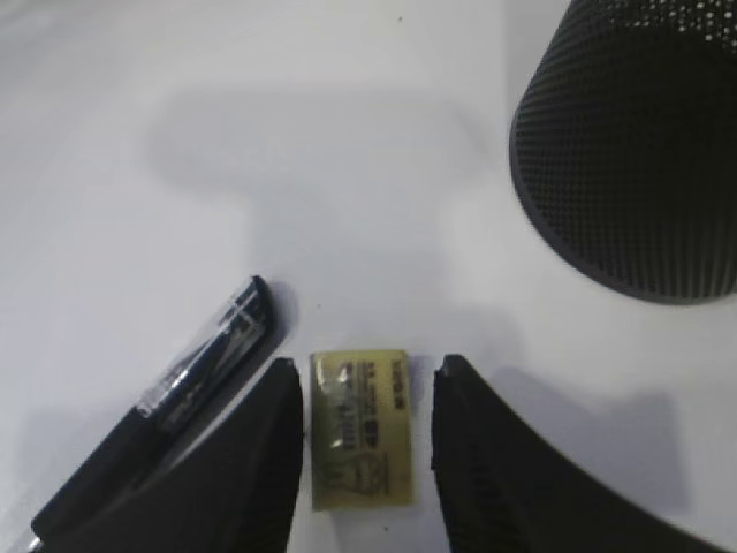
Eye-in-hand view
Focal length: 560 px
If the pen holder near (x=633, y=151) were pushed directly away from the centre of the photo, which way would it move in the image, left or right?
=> Right.
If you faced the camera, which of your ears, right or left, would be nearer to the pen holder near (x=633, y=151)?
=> Left.
